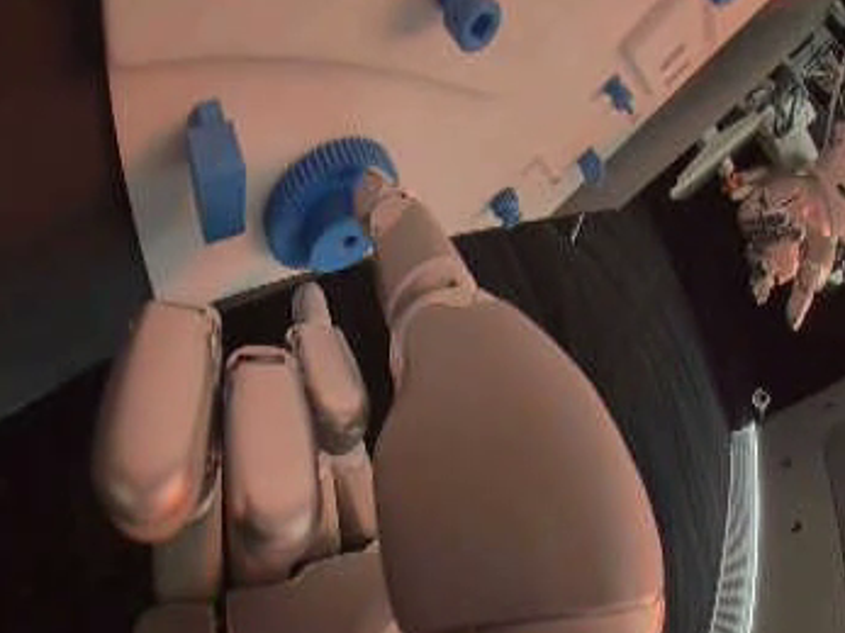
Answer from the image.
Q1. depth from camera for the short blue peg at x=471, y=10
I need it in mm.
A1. 60mm.

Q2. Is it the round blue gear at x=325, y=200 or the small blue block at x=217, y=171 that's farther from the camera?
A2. The round blue gear.

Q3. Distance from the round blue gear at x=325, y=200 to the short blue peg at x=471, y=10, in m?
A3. 0.08m.

